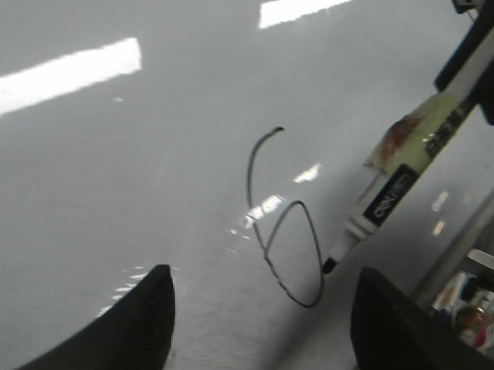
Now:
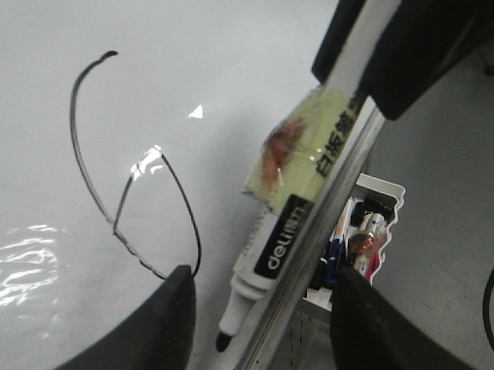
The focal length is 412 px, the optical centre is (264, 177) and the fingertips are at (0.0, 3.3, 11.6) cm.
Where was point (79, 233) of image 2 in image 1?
[243, 253]
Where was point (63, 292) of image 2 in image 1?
[228, 292]
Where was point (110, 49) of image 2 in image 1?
[278, 126]
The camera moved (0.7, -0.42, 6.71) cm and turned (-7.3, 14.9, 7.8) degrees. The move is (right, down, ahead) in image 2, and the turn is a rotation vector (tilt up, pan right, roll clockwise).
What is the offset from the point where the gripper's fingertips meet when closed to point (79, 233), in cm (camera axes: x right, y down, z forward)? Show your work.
Same point in image 1: (243, 253)
Lens distortion: small
With the camera's turn undone = (243, 253) rotated by (7.3, -14.9, -7.8) degrees = (141, 211)
Disparity in x = 141 - 79 = 62 px
Pixels from centre = 141 - 264 = -123 px
Depth = (focal length * move right - pixels from centre * move ahead) / disparity = (412 * 0.7 - (-123) * 6.71) / 62 = (288.4 - (-825.33)) / 62 = 1113.73 / 62 = 18.0 cm
Right of the camera = (x - centre x) * depth / focal length = (79 - 264) * 18.0 / 412 = -8.1 cm
Down from the camera = (y - centre y) * depth / focal length = (233 - 177) * 18.0 / 412 = 2.4 cm
Offset = (right, down, depth) - fingertips = (-8.1, 2.4, 18.0) - (0.0, 3.3, 11.6) = (-8.1, -0.9, 6.4) cm
Between the fingers? no
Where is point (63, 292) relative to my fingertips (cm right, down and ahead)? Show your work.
Same point in image 1: (228, 292)
Lens distortion: small
With the camera's turn undone = (228, 292) rotated by (7.3, -14.9, -7.8) degrees = (131, 253)
Disparity in x = 131 - 63 = 68 px
Pixels from centre = 131 - 264 = -133 px
Depth = (focal length * move right - pixels from centre * move ahead) / disparity = (412 * 0.7 - (-133) * 6.71) / 68 = (288.4 - (-892.43)) / 68 = 1180.83 / 68 = 17.4 cm
Right of the camera = (x - centre x) * depth / focal length = (63 - 264) * 17.4 / 412 = -8.5 cm
Down from the camera = (y - centre y) * depth / focal length = (292 - 177) * 17.4 / 412 = 4.9 cm
Offset = (right, down, depth) - fingertips = (-8.5, 4.9, 17.4) - (0.0, 3.3, 11.6) = (-8.5, 1.6, 5.8) cm
Between the fingers? no
